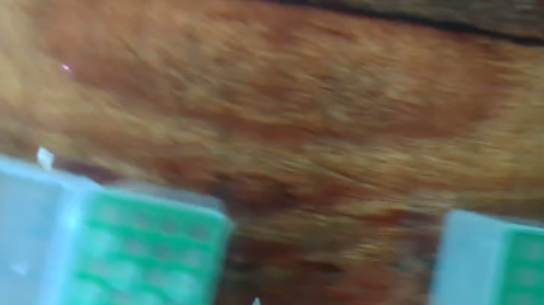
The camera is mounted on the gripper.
The camera's distance to the surface at (45, 212) comes out to 54.3 cm.
The real-world distance between the surface at (45, 212) and the surface at (9, 221) is approximately 3.0 cm.
From the lens, the surface at (260, 205) is about 54.6 cm away.
